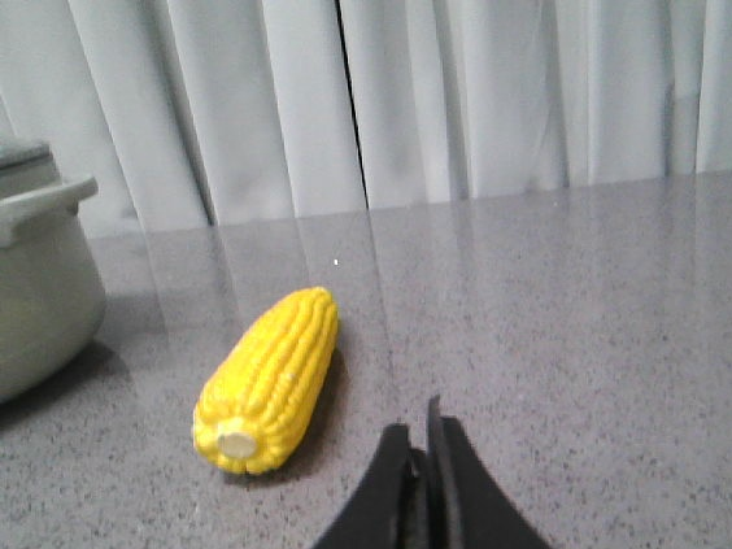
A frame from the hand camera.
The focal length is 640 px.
Query: If the image were rotated by two quarter turns, would the corn sit on the left or right?
Result: right
Query: To remove the pot near (53,297) from the shot by discarding one half, left or right, which half goes?
Result: left
Query: If an object at the centre and the corn were listed from left to right, would the corn be listed after or before the centre object?
Result: before
